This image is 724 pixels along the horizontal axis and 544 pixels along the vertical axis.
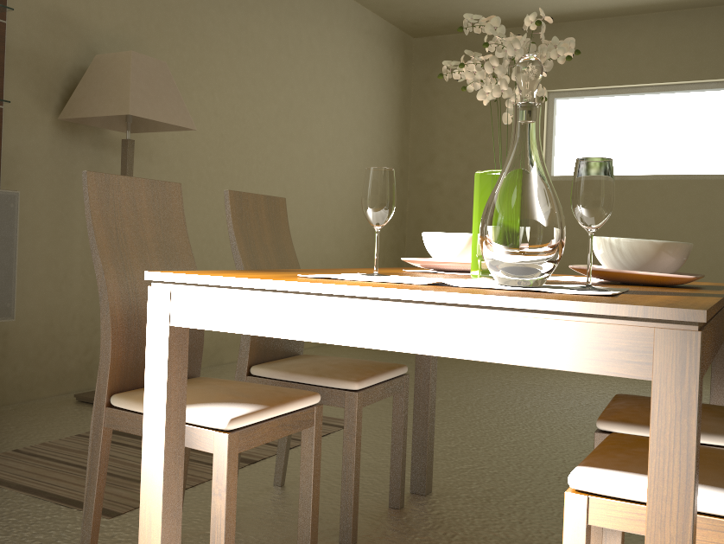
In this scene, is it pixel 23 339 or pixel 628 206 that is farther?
pixel 628 206

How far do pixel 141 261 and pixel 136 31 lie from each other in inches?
112

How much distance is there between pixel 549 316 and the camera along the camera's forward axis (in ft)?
3.75

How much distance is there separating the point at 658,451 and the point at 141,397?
1.20 metres

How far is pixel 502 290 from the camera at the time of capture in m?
1.34

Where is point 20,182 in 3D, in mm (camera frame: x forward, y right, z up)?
(3735, -1694, 445)

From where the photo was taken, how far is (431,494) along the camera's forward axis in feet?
8.89

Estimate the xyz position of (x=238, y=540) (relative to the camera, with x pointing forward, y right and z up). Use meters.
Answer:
(2.20, -0.36, -0.77)

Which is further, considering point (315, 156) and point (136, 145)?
point (315, 156)

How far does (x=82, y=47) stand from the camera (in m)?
4.03

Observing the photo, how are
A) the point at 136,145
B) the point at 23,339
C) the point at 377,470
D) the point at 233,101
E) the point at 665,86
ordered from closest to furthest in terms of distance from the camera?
1. the point at 377,470
2. the point at 23,339
3. the point at 136,145
4. the point at 233,101
5. the point at 665,86

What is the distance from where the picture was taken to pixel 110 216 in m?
1.93

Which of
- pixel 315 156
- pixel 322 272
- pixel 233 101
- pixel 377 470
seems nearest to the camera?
pixel 322 272

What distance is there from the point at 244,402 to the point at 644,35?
617cm

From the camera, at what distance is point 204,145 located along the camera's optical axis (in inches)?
195

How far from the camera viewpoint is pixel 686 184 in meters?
6.63

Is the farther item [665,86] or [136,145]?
[665,86]

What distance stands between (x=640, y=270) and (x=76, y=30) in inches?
131

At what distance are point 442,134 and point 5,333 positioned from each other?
16.4 ft

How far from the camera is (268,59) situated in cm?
554

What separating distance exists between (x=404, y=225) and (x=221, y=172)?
3020 millimetres

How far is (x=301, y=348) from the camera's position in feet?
8.78

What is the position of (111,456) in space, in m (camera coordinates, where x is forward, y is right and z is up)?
(2.96, -0.97, -0.71)
